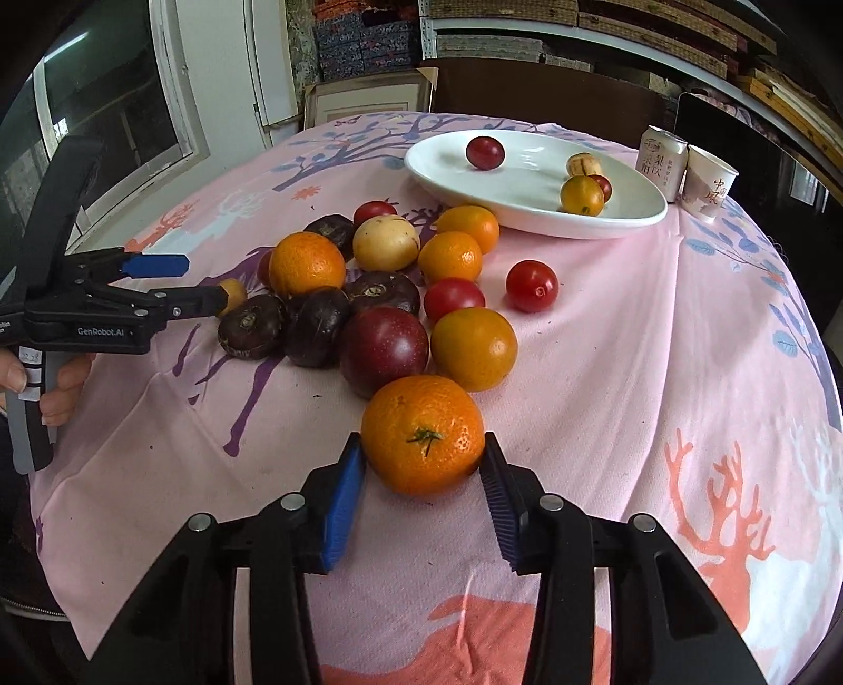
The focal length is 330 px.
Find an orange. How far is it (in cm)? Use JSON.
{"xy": [422, 441], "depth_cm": 9.6}
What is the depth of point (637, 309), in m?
0.174
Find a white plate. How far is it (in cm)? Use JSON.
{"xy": [522, 191], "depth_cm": 26.4}
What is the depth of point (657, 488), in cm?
10.8
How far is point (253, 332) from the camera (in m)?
0.158
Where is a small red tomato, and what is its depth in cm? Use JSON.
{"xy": [531, 281], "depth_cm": 16.1}
